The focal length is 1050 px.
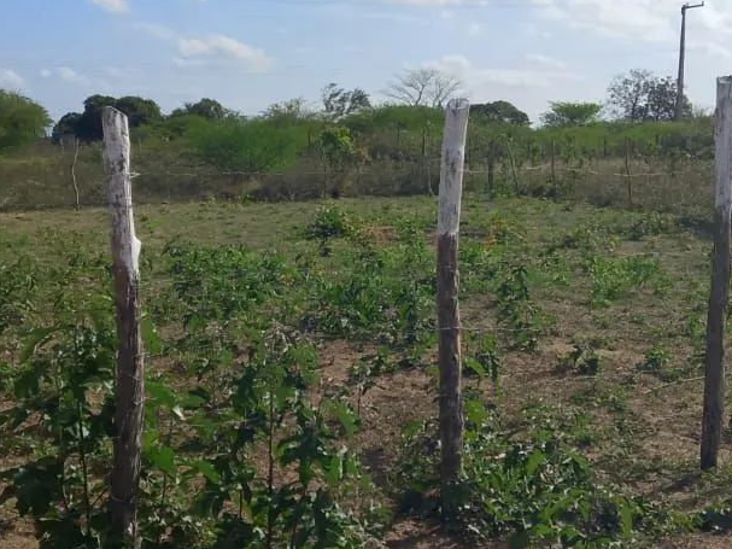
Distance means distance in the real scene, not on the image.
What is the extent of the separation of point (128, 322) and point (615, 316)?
668 cm

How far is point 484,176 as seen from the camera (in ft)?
83.6

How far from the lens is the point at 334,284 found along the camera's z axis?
11.0 m

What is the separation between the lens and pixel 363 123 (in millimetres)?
34050

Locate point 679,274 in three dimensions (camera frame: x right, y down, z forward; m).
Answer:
(3.67, 0.00, 12.38)

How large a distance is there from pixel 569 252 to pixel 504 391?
7.03 meters

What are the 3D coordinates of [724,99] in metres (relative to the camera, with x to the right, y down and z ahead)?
(1.97, -0.96, 5.82)

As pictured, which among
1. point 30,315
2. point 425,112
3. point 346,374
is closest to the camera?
point 346,374

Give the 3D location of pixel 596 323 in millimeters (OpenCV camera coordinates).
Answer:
(2115, 454, 9715)

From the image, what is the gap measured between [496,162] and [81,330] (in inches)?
870

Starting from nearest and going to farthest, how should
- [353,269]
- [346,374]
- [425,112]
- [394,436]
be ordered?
1. [394,436]
2. [346,374]
3. [353,269]
4. [425,112]

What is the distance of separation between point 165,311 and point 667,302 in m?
5.03

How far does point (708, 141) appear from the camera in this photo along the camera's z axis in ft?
89.7

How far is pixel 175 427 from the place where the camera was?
21.2ft

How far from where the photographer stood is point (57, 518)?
428 centimetres

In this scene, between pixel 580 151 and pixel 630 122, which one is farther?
pixel 630 122

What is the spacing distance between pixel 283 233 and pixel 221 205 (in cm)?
660

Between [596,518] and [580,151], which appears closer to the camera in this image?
[596,518]

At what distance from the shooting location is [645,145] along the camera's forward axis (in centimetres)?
2750

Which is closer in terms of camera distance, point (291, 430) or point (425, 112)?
point (291, 430)

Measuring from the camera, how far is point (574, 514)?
5090 millimetres

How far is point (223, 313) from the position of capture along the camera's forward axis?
378 inches

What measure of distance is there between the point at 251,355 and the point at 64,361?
32.0 inches
